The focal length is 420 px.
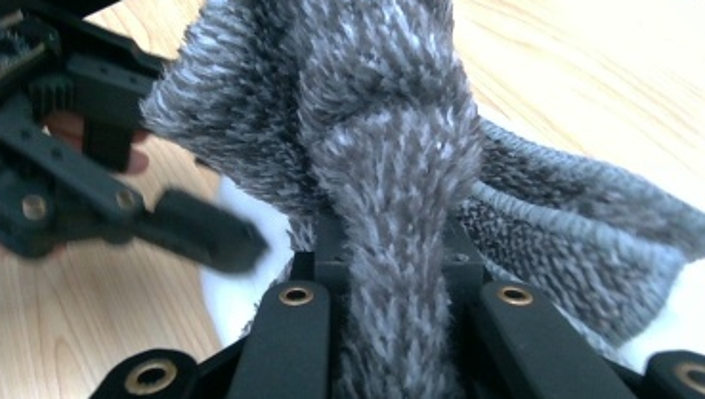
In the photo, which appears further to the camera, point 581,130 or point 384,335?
point 581,130

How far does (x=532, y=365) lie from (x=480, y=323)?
1.4 centimetres

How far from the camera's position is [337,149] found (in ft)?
0.270

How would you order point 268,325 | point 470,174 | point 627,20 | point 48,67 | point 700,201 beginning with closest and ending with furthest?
point 268,325
point 470,174
point 48,67
point 700,201
point 627,20

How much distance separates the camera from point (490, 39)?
29.9 centimetres

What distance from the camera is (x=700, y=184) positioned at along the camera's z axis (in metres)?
0.229

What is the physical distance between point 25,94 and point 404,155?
0.431ft

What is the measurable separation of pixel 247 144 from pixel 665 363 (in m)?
0.083

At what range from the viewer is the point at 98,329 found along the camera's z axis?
21.5 centimetres

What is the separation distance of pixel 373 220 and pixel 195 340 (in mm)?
170

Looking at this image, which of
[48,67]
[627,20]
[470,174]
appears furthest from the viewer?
[627,20]

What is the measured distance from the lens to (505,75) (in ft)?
0.920

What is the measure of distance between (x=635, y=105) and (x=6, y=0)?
1.029ft

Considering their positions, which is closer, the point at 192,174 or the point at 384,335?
the point at 384,335

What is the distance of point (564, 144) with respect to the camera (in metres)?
0.249

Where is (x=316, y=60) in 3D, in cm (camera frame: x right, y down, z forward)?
(-0.7, -2.7, 8.1)

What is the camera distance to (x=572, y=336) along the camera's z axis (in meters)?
0.061

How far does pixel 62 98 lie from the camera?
0.145m

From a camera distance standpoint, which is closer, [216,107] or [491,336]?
[491,336]

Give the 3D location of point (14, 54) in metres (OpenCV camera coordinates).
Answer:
(-0.107, -0.046, 0.129)

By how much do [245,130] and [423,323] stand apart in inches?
2.16

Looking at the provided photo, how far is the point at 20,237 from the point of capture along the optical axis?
0.104 meters

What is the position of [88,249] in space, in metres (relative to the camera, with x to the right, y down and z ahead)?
(-0.155, 0.029, 0.240)
